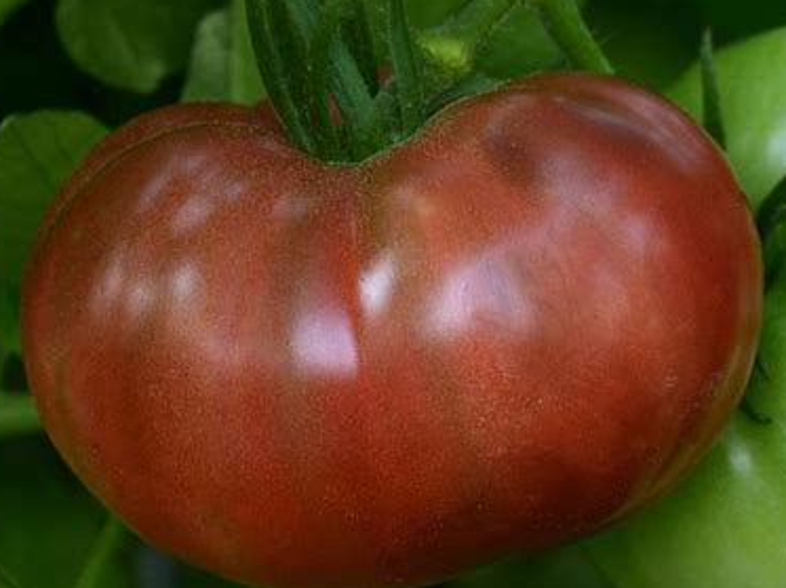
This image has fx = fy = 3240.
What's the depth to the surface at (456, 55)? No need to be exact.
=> roughly 463 mm
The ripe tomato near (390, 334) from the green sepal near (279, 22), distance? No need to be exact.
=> roughly 52 mm
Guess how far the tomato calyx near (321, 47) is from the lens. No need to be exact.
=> roughly 451 mm
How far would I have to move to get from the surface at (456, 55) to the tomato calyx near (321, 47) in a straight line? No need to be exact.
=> roughly 22 mm
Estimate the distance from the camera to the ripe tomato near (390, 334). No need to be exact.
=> roughly 437 mm
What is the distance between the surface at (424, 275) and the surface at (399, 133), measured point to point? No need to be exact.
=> roughly 34 mm
